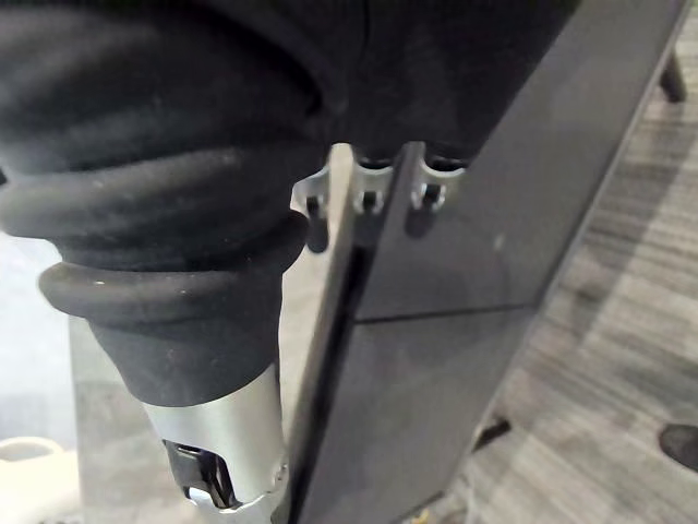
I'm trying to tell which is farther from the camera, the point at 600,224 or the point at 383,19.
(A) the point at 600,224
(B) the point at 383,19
A
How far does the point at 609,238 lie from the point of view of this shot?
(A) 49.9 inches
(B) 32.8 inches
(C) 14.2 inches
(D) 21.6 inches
D
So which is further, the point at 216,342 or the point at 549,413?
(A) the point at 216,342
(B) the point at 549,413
B
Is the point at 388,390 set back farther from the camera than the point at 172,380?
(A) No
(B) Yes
B
